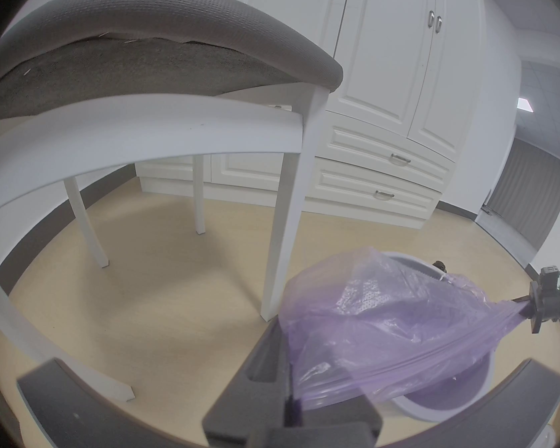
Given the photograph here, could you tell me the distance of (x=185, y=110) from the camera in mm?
85

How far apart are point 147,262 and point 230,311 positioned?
292 mm

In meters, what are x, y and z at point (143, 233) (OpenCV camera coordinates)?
(-0.478, 0.033, 0.513)

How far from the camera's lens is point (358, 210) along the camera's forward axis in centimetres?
81.4

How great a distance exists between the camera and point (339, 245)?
2.091 feet

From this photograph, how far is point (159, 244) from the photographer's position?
0.49 m

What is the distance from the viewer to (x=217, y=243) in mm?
546

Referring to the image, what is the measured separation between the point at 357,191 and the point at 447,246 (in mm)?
717

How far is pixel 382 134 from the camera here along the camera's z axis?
58.9cm

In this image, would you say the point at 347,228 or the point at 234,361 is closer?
the point at 234,361

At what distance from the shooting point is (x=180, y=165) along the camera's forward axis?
0.68 metres

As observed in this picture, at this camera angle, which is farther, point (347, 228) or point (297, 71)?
point (347, 228)

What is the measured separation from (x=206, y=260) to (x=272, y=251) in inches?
12.22

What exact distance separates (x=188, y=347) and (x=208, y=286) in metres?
0.16

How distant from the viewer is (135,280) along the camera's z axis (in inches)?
14.39

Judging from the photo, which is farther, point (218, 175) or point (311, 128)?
point (218, 175)

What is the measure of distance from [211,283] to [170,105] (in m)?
0.42

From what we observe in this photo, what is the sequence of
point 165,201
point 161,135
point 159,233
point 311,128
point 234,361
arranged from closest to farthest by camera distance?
point 161,135
point 311,128
point 234,361
point 159,233
point 165,201

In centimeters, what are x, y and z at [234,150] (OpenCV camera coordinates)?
(-3.4, -5.4, 12.0)

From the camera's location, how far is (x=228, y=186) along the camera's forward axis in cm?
74.9

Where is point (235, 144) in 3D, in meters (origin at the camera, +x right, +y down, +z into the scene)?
(-0.033, -0.058, 0.118)

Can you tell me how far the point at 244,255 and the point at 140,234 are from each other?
381 mm

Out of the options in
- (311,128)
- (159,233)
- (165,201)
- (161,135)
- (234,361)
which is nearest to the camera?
(161,135)
